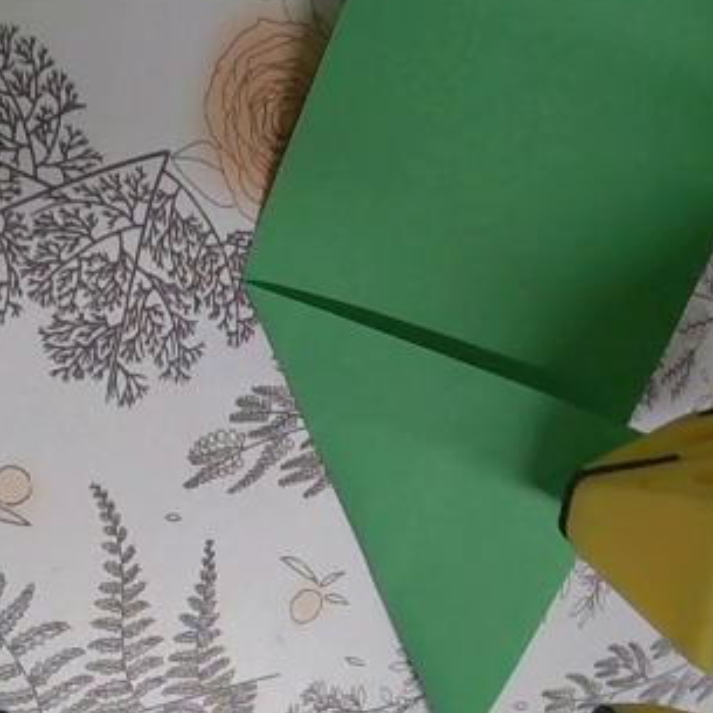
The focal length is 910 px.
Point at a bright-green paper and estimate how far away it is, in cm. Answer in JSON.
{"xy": [569, 52], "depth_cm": 17.5}
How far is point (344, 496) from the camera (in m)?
0.20
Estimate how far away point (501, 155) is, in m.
0.18
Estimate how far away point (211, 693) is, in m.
0.19
